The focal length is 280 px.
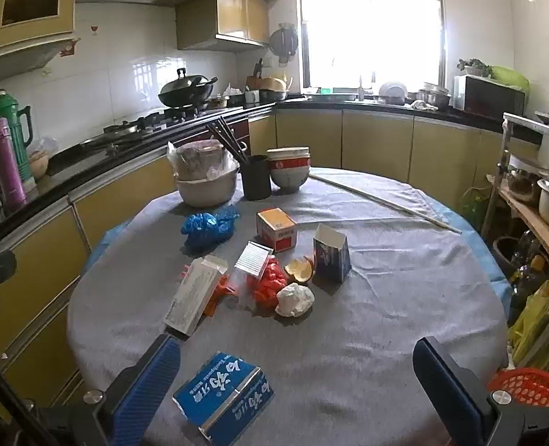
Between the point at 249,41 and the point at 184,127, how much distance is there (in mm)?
1204

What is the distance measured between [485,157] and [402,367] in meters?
1.601

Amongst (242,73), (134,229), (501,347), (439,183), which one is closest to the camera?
(501,347)

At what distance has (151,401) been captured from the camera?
0.265 ft

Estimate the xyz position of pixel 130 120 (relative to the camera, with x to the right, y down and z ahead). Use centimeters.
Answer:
(-79.9, -58.5, 135.2)

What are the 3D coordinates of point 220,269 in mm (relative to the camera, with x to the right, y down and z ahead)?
(-80, 67, 405)

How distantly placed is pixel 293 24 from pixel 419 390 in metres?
2.420

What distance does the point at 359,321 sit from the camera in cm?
34.8

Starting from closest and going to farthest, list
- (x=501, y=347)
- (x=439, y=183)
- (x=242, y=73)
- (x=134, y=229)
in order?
(x=501, y=347) → (x=134, y=229) → (x=439, y=183) → (x=242, y=73)

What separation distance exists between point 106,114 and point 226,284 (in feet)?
4.257

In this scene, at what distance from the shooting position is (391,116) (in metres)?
1.464

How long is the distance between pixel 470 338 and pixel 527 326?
549mm

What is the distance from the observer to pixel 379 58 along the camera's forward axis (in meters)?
1.819

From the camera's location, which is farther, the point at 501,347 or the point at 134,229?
the point at 134,229

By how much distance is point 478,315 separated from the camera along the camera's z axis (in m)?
0.310

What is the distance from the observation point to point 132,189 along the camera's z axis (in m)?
0.811

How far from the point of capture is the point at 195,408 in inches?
8.48

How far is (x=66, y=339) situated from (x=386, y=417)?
804 mm

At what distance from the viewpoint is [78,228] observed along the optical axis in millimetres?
636

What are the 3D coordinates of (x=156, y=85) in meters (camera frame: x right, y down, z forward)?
(-0.721, -0.847, 1.458)

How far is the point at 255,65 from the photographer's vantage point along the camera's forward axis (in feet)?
6.759

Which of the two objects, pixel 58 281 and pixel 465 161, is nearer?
pixel 58 281

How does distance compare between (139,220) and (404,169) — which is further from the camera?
(404,169)
